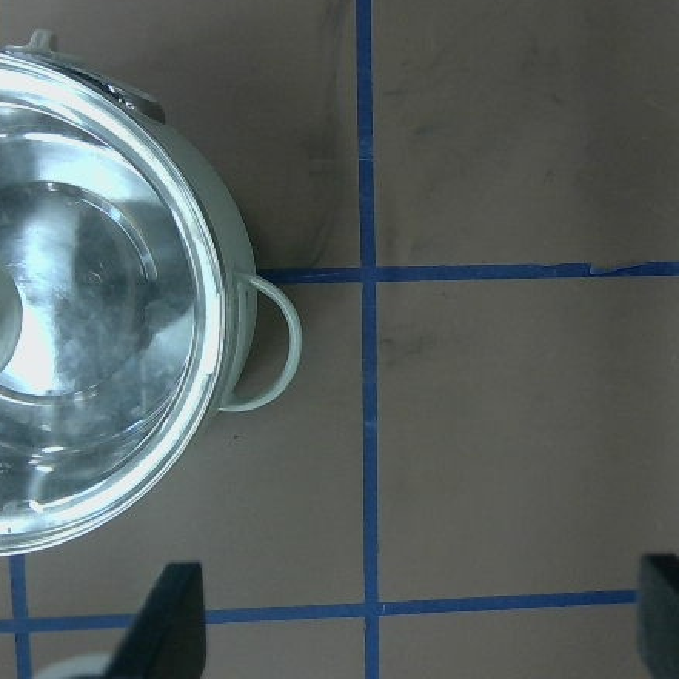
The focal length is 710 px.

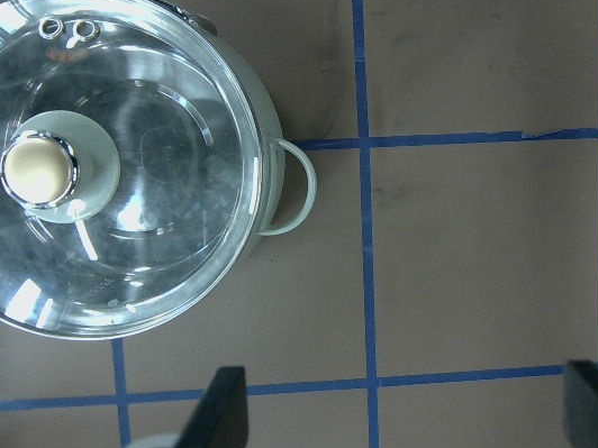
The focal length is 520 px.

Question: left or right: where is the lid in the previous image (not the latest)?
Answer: Left.

